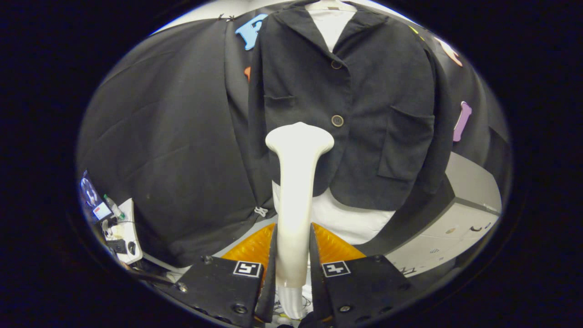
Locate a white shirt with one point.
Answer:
[331,24]

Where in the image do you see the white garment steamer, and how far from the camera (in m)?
(296, 181), 0.139 m

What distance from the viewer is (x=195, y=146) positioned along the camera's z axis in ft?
2.355

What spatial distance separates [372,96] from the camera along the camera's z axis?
191 mm

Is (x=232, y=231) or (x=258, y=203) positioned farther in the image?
(x=258, y=203)

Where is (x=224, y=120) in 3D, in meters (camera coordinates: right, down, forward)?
(-0.454, -0.336, 0.819)

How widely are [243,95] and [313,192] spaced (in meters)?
0.794

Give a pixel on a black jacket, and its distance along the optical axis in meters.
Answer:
(364, 99), 0.201 meters

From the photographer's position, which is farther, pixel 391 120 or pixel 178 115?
pixel 178 115

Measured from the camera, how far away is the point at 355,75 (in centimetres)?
18.6

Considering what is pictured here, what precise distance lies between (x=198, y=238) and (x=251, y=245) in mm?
1345

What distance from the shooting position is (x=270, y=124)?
0.319m

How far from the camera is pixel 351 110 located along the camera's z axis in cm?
22.2

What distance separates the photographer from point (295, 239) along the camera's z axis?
0.110 m

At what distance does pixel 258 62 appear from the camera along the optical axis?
270 mm

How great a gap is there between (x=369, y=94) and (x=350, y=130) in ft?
0.274

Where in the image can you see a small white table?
(130, 236)

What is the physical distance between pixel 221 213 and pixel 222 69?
1.245m

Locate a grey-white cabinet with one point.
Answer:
(456,219)

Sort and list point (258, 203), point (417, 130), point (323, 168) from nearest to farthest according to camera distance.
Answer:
point (417, 130) < point (323, 168) < point (258, 203)

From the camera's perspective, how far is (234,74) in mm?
675

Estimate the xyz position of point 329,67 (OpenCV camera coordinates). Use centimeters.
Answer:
(6.0, -19.9, 19.6)
